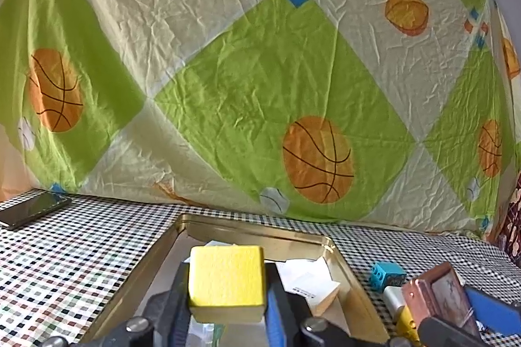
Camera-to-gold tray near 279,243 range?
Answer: Roughly 353 mm.
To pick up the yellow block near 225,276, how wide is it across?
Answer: Roughly 28 mm.
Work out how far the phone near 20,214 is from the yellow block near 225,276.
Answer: Roughly 416 mm.
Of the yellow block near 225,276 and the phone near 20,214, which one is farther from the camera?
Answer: The phone.
